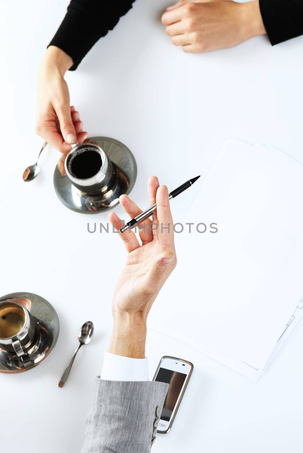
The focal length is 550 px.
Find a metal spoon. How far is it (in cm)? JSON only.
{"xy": [83, 340], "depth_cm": 79.6}
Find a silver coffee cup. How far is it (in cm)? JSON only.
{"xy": [89, 169], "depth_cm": 82.4}
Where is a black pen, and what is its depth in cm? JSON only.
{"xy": [154, 206], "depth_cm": 77.3}
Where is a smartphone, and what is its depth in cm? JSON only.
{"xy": [175, 389], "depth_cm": 77.6}
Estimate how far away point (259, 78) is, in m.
0.921
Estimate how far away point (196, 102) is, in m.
0.912
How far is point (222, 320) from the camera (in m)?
0.795
